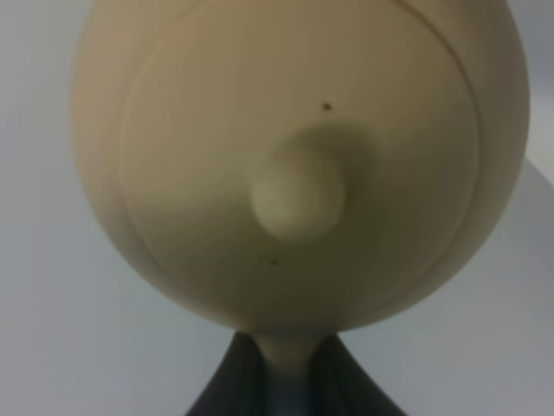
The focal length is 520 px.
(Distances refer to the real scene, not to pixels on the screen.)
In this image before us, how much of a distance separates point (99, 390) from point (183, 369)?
35 mm

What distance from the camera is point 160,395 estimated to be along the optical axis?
23.2cm

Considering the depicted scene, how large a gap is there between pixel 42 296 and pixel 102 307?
24 millimetres

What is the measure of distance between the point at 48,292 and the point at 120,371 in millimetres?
45

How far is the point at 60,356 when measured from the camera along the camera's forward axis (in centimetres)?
21.9

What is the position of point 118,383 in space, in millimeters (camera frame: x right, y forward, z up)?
(-69, 225, -73)

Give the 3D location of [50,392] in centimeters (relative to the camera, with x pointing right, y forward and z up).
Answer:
(-9.6, 22.1, -7.5)

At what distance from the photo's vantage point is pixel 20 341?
21.8cm

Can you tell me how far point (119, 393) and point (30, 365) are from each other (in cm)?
3.8

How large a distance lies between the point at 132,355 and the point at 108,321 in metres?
0.018

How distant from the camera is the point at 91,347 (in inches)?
8.66

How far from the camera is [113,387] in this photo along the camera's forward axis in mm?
225

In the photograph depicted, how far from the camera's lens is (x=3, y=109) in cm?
19.3

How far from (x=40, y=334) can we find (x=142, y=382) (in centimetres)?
4.7

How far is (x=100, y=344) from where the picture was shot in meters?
0.220

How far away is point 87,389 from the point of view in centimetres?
22.3

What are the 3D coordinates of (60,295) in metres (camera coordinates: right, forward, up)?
(-0.090, 0.215, -0.034)

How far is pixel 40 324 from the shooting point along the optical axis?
0.217m
